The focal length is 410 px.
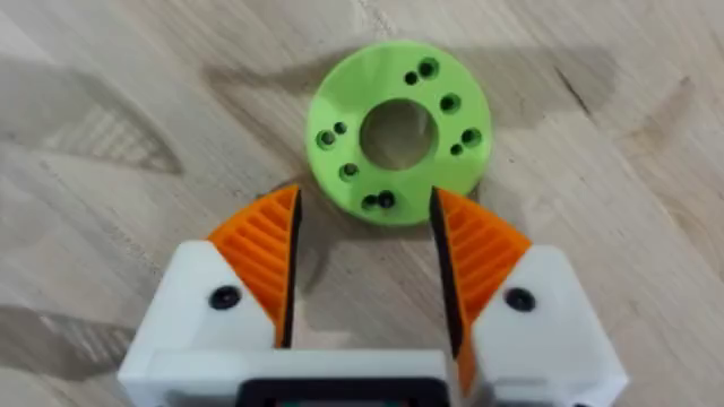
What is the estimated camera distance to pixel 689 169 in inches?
8.63

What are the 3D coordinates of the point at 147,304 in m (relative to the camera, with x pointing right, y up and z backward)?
(-0.125, -0.061, -0.235)

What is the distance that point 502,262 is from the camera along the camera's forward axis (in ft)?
0.518

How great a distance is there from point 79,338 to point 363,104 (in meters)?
0.212

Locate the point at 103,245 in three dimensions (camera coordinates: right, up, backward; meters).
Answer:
(-0.146, -0.027, -0.229)

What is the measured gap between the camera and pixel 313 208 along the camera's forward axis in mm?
224

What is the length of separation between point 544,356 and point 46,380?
278mm

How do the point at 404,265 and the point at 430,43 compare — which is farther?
the point at 404,265

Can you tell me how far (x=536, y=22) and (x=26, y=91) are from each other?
26.4 cm

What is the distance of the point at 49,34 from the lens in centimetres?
20.9

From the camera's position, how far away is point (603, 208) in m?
0.223

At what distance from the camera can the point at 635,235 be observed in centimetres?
22.6

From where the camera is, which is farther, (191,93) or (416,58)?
(191,93)

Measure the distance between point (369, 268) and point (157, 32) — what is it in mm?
165

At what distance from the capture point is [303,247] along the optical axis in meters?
0.228

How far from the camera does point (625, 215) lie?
0.734 ft
